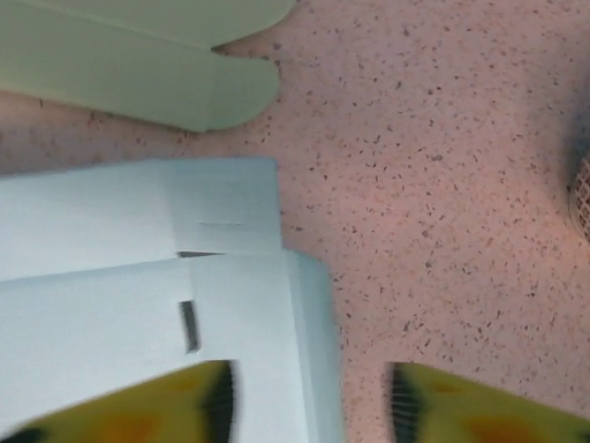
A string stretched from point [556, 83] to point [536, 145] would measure 4.6 centimetres.
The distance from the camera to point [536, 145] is 27.5 centimetres.
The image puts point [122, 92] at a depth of 20.4 centimetres.
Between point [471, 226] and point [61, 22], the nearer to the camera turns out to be point [61, 22].
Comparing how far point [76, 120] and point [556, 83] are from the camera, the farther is point [556, 83].
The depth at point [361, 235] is 24.1 centimetres.
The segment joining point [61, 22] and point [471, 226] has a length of 23.4 centimetres.
